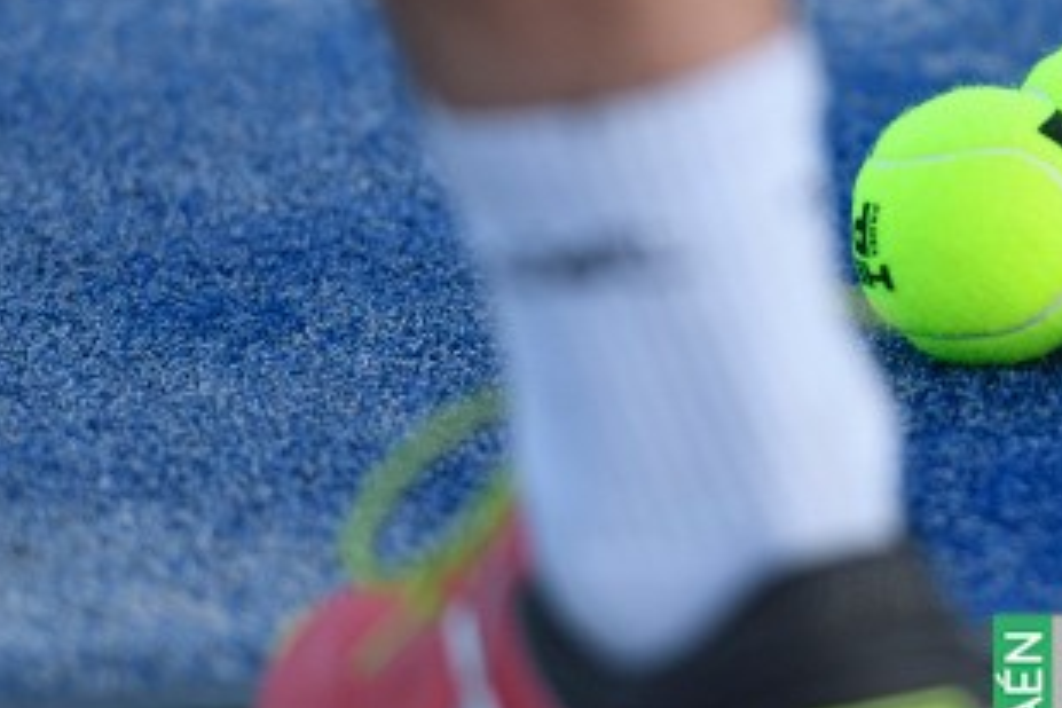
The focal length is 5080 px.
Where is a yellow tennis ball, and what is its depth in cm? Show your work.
Pixel: (988, 225)
Edge pixels: (933, 97), (1039, 355)
Apparent span = sqrt((1039 - 933)^2 + (355 - 97)^2) = 279 px
Real span: about 6.7 cm
Depth = focal length * real span / apparent span = 5080 * 6.7 / 279 = 122.0 cm
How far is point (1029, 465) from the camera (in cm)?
116.8
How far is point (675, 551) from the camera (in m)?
0.926
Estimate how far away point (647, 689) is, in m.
0.931
